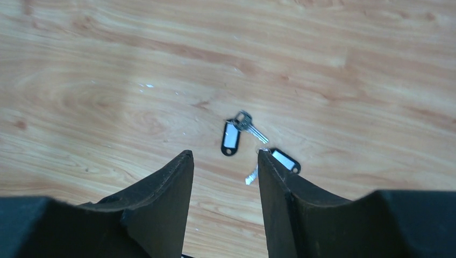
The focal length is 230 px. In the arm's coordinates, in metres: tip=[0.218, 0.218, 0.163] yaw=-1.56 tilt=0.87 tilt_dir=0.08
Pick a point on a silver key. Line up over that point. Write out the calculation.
Silver key: pixel (241, 122)
Going straight down, the gripper lands at: (232, 140)
Error right in the picture ≈ 0.012 m
Error up in the picture ≈ 0.023 m
Picture right, in the arm's axes = (cos(yaw), sin(yaw)) = (cos(-1.56), sin(-1.56)) = (0.011, -1.000)
Picture up, in the arm's axes = (-sin(yaw), cos(yaw)) = (1.000, 0.011)
Move = error right × picture right + error up × picture up = 0.012 × (0.011, -1.000) + 0.023 × (1.000, 0.011) = (0.023, -0.012) m
Goal = tip + move = (0.218, 0.218) + (0.023, -0.012) = (0.241, 0.206) m
Length of the move = √(0.023² + (-0.012)²) = 0.026 m
Already lined up (within 0.02 m)? 0.026 ≥ 0.02, so no
